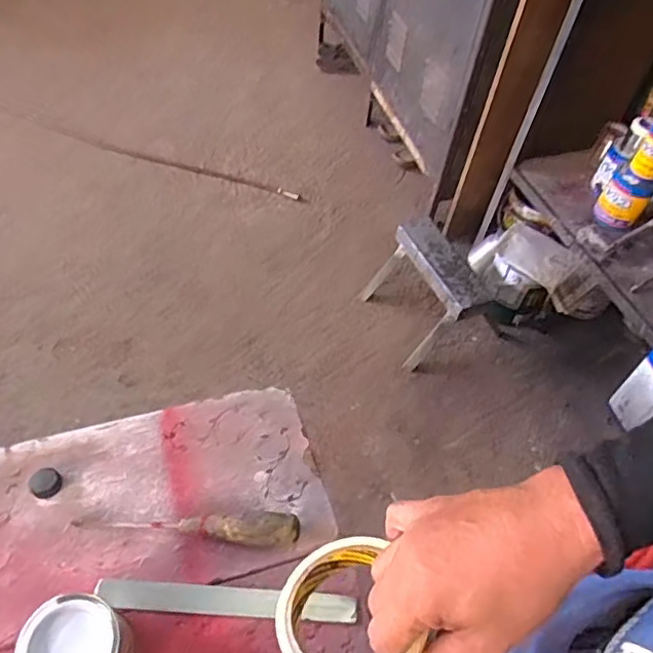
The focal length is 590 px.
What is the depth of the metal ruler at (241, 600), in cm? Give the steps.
Edges: (94, 592), (356, 610)
Physical span ≈ 24.5 cm
Span in the image = √((356 - 94)² + (610 - 592)²) = 263 px
Depth = focal length × physical span / span in the image = 590 × 24.5 / 263 = 55.0 cm
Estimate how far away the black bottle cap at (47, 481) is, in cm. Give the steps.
Edges: (28, 483), (63, 483)
Physical span ≈ 3.6 cm
Span in the image = 63 - 28 = 35 px
Depth = focal length × physical span / span in the image = 590 × 3.6 / 35 = 60.7 cm
